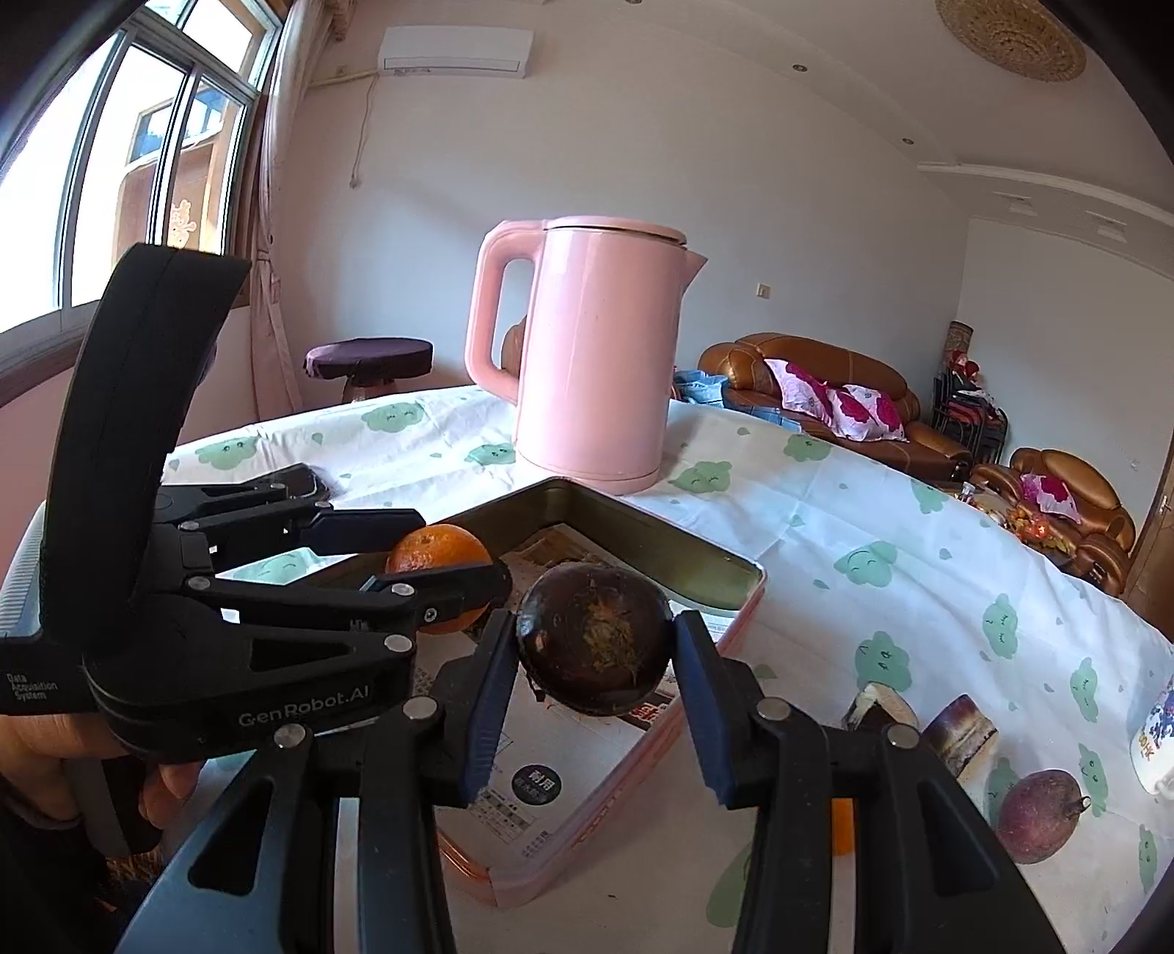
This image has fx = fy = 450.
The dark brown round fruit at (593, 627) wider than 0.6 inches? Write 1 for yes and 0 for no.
1

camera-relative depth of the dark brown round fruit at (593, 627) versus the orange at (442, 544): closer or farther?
closer

